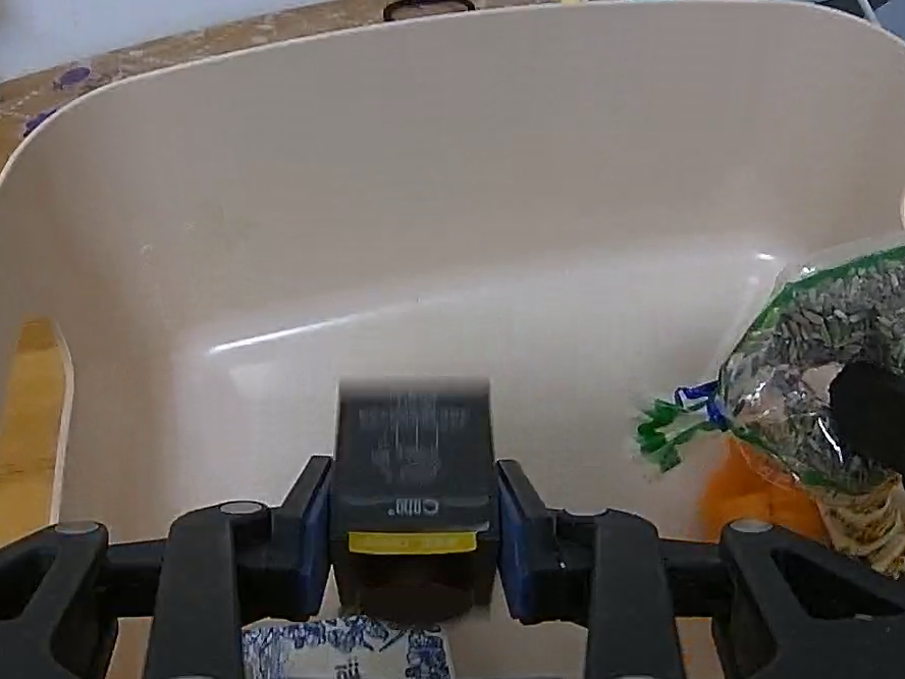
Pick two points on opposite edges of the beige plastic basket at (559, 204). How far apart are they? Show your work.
True size ≈ 15.0 cm
Edge pixels: (491, 12), (524, 464)
Size in pixels = √((524 - 491)² + (464 - 12)²) = 453 px
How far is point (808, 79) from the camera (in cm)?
24.7
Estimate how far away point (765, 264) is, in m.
0.297
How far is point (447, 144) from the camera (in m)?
0.256
